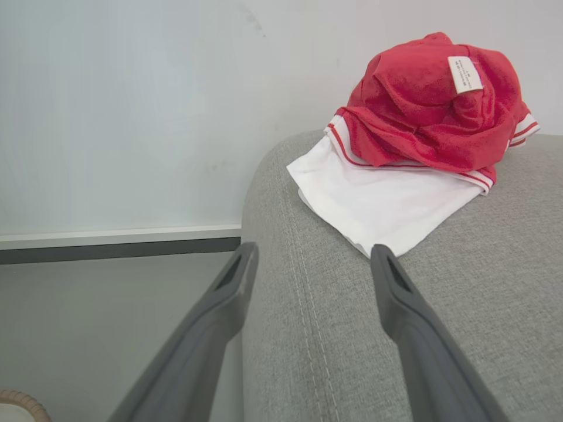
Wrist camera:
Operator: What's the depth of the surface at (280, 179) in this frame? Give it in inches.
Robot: About 11.3 inches from the camera.
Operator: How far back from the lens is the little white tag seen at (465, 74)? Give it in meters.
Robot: Its depth is about 0.187 meters.
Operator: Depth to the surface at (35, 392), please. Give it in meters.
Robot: The camera is 0.407 meters from the surface at (35, 392).
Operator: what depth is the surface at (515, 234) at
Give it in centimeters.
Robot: 17.4 centimeters from the camera.
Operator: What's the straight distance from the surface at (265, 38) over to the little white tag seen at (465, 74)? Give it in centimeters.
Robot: About 30.8 centimeters.
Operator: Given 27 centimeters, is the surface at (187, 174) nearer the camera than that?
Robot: nope
